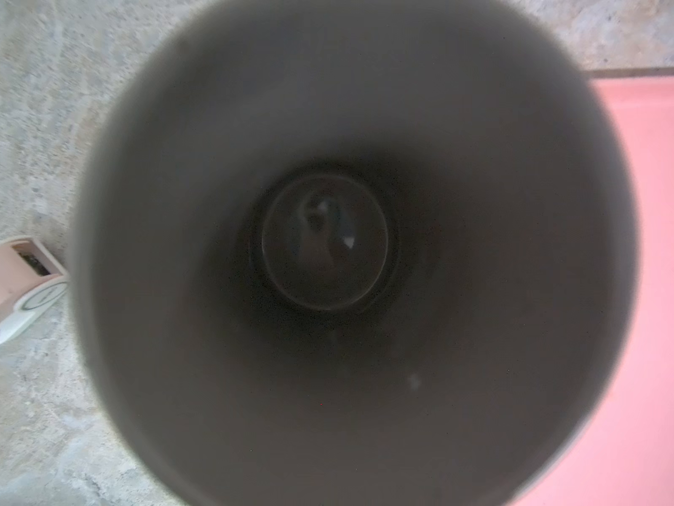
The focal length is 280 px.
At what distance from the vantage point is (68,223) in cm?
14.7

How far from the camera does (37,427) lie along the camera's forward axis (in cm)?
15.9

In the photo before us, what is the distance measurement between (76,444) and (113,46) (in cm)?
21.2

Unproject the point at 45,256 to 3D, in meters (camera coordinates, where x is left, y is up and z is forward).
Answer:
(0.149, -0.002, 0.139)

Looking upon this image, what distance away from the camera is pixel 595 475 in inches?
7.21

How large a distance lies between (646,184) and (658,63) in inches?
2.28

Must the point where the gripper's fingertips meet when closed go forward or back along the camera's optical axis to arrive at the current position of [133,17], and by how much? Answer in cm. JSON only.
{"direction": "forward", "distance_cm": 4.6}

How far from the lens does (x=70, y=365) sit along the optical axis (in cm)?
15.6

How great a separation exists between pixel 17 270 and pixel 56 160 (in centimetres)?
5.6

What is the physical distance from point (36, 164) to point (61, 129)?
2.2cm

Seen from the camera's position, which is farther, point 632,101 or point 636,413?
point 636,413

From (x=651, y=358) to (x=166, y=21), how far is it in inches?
12.66

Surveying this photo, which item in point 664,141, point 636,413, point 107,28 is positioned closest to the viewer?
point 107,28

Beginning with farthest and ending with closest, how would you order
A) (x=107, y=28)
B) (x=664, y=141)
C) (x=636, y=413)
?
(x=636, y=413) → (x=664, y=141) → (x=107, y=28)

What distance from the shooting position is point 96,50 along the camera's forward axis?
0.139 m

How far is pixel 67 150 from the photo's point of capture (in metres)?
0.143

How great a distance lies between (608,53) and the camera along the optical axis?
158mm

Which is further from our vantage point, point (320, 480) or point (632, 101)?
point (632, 101)

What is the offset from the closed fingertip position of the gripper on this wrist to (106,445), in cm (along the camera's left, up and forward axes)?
(13.8, -5.6, 7.0)

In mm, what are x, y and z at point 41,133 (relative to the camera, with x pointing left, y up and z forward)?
(151, 57, 141)

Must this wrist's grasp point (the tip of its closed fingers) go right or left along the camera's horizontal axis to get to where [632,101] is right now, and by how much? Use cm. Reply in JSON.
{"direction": "right", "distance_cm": 15.5}

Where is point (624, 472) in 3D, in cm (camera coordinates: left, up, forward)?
(-18.6, -13.2, 18.4)

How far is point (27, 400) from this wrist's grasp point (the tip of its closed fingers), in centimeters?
19.3

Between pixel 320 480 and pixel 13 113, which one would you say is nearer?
pixel 320 480

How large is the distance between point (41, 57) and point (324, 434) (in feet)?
0.675

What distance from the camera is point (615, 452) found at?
18.2cm

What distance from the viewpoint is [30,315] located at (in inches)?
5.57
